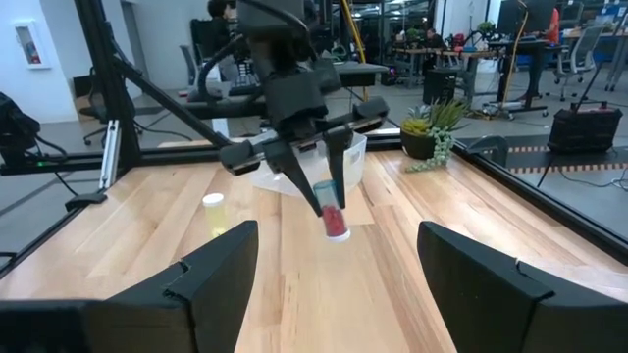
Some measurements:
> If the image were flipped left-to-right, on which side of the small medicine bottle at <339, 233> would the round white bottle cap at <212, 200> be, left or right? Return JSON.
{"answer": "right"}
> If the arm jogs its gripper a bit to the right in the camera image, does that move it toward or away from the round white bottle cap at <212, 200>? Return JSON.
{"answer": "away from"}
